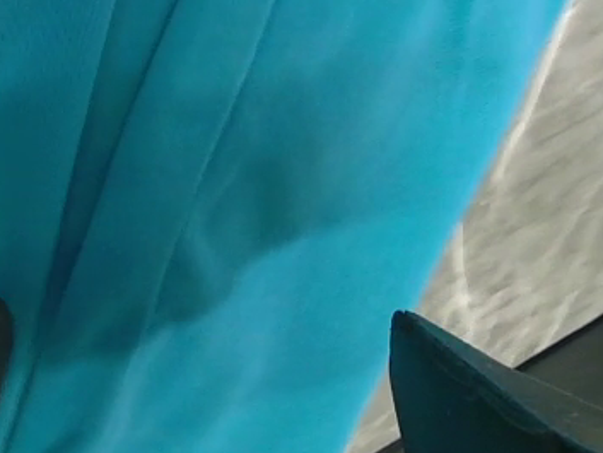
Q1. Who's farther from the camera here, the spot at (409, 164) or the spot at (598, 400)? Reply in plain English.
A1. The spot at (598, 400), by depth.

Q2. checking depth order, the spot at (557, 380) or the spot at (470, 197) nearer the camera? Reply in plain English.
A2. Pretty sure it's the spot at (470, 197).

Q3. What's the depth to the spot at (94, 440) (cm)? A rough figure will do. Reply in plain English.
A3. Estimated at 16 centimetres.

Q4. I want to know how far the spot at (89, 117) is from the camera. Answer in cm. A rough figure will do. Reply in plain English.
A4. Close to 14 centimetres.

